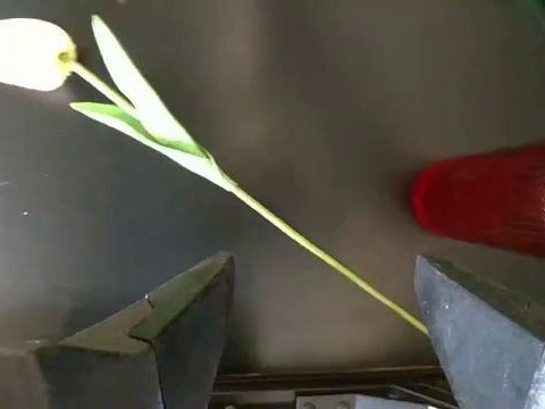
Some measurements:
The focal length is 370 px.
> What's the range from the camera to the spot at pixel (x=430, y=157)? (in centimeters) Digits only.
24.0
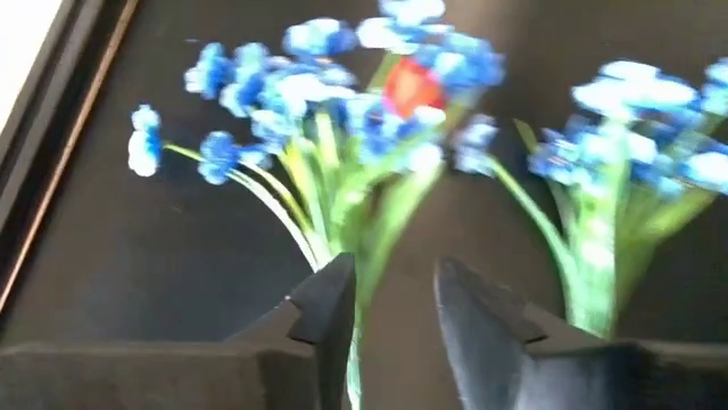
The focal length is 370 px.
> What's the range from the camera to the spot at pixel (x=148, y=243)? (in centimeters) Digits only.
21.3
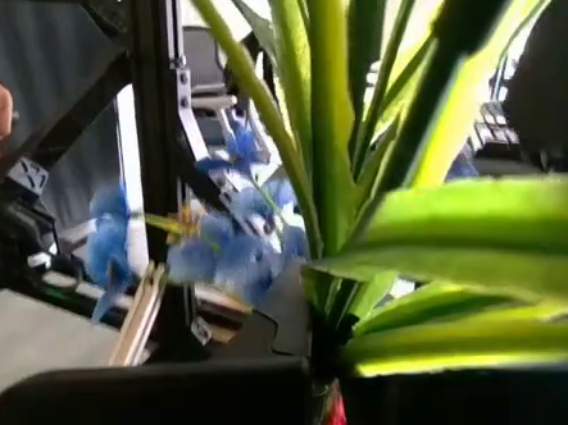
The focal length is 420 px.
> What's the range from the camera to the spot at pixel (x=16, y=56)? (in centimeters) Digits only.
190.3
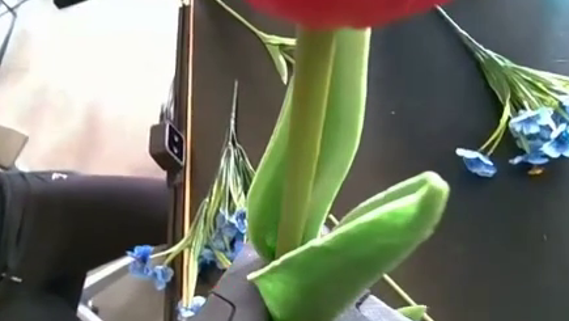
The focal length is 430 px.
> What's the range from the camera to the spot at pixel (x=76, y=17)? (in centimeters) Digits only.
234.3
